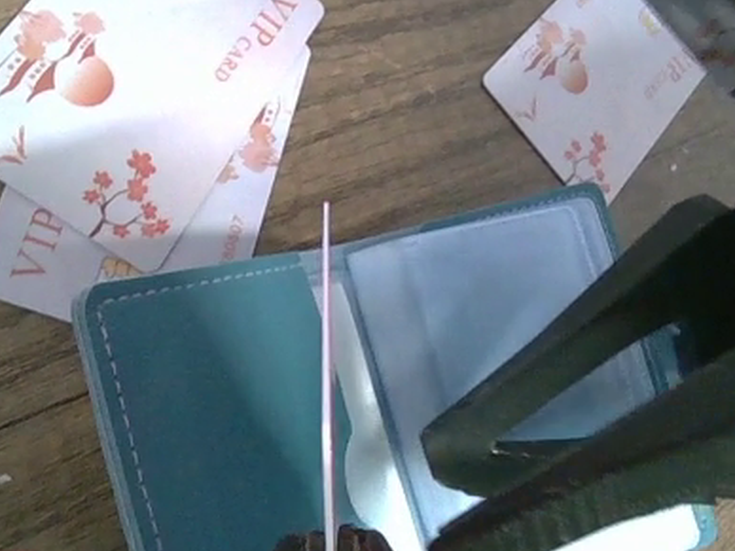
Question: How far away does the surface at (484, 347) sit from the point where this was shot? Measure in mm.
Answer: Looks like 184mm.

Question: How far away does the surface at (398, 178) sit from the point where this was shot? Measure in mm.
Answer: Looks like 194mm.

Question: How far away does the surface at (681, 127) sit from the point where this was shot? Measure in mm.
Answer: Looks like 249mm.

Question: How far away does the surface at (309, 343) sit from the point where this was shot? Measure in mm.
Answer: Looks like 141mm.

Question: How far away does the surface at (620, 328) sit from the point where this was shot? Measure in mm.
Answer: Looks like 147mm.

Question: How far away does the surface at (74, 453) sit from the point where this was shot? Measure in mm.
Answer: Looks like 145mm.

